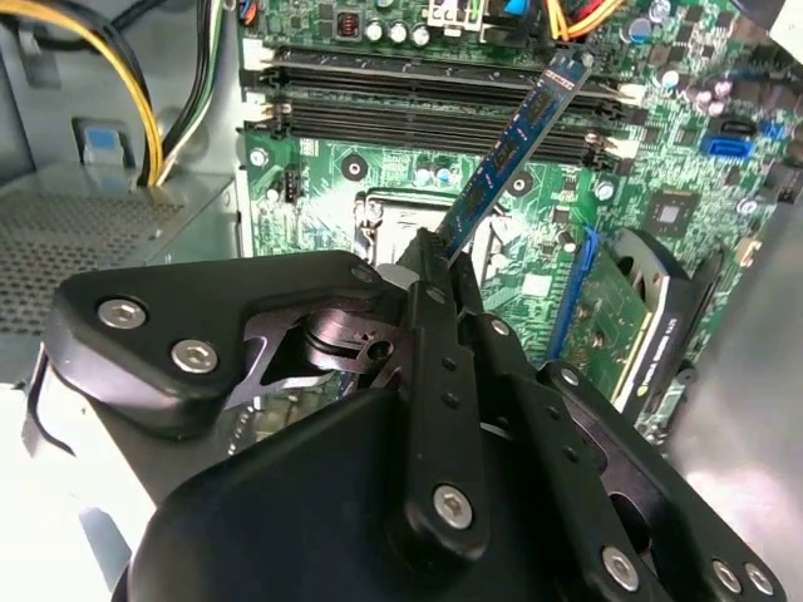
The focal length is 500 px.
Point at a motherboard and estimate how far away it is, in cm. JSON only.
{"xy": [615, 250], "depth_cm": 21.4}
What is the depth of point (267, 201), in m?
0.237
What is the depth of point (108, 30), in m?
0.167
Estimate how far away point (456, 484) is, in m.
0.069
